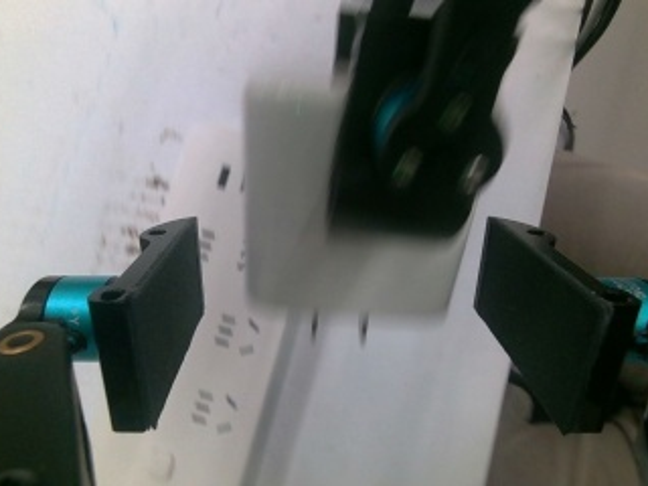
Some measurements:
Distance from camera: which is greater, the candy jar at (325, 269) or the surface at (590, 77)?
I don't see a candy jar.
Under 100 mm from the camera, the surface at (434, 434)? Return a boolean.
false
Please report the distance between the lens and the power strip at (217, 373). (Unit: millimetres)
That's 233 mm.
